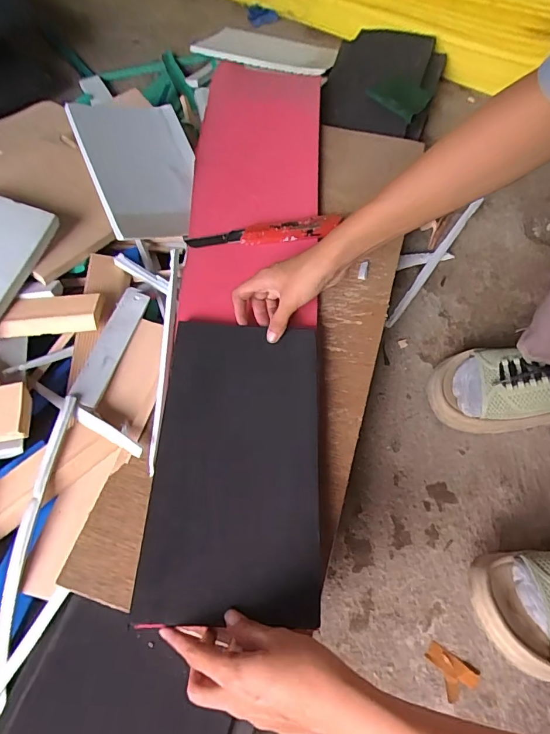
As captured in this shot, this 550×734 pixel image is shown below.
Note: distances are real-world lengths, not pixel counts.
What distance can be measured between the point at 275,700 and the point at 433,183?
39.6 centimetres

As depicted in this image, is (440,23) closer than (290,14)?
Yes

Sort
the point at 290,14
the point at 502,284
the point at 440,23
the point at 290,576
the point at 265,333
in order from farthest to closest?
1. the point at 290,14
2. the point at 440,23
3. the point at 502,284
4. the point at 265,333
5. the point at 290,576

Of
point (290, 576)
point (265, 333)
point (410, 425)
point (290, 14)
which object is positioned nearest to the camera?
point (290, 576)

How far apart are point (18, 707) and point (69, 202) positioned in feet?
1.75

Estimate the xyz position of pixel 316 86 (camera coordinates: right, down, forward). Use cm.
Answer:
(7.8, -53.0, 81.3)

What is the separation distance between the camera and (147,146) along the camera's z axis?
0.60 m

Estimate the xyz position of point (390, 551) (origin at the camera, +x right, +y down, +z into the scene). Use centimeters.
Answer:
(12.2, 19.4, 45.5)

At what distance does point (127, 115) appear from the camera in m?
0.62

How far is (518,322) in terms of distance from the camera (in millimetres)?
595

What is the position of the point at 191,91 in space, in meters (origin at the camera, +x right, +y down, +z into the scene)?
(-0.153, -0.507, 0.792)

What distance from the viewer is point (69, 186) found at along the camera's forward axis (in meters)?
0.56

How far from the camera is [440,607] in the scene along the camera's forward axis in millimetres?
433

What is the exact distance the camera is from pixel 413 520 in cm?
47.1

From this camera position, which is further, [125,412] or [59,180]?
[59,180]

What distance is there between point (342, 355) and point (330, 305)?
7.0cm

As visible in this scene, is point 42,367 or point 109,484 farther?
point 42,367

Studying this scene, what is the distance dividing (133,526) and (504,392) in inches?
16.38

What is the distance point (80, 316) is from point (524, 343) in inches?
18.70

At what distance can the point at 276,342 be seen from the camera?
46.6 centimetres

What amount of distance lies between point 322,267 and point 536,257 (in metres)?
0.44

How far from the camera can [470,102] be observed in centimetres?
84.0

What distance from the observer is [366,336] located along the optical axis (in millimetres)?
504
